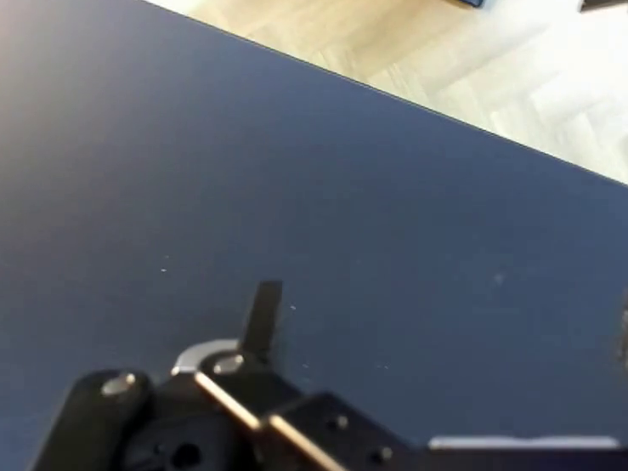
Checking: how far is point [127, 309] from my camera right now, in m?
It's about 0.577m away.
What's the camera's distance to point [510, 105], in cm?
Maybe 136.2cm.
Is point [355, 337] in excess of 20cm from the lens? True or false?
True.
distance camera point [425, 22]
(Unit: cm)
Roughly 130.3cm from the viewpoint.
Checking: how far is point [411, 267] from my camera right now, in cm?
57.3cm.
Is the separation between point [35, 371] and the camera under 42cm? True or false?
False.
